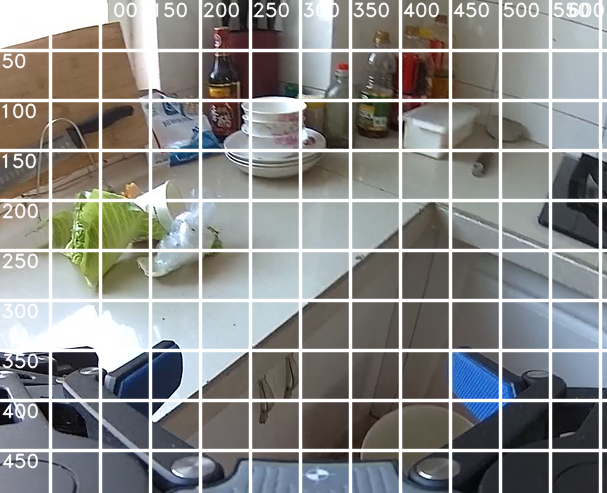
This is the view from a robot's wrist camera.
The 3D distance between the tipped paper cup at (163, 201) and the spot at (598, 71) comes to 1.02 meters.
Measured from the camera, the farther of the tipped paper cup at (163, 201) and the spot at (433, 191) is the spot at (433, 191).
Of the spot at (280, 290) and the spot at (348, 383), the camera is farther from the spot at (348, 383).
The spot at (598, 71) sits 0.78 meters from the camera.
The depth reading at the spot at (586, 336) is 0.60 meters.
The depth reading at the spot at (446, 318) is 0.82 meters.
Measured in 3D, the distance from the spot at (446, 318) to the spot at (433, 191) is 0.28 meters.
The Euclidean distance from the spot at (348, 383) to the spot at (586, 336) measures 0.51 meters.
